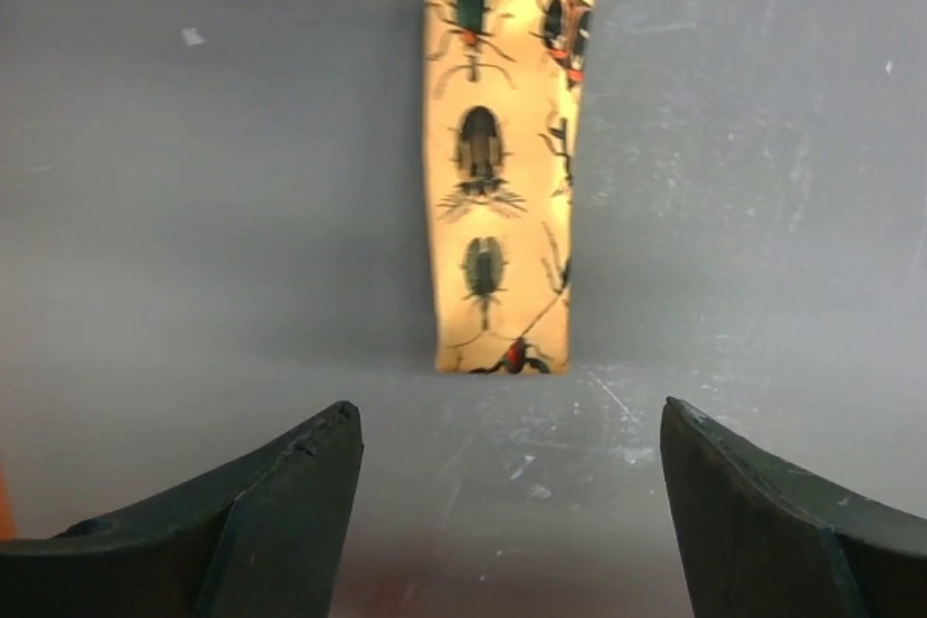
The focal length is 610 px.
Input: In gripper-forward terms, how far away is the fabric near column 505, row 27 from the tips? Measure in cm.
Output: 6.6
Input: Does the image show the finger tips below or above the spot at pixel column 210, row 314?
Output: Below.
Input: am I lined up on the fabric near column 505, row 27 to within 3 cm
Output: No.
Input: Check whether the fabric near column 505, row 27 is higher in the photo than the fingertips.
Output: Yes.
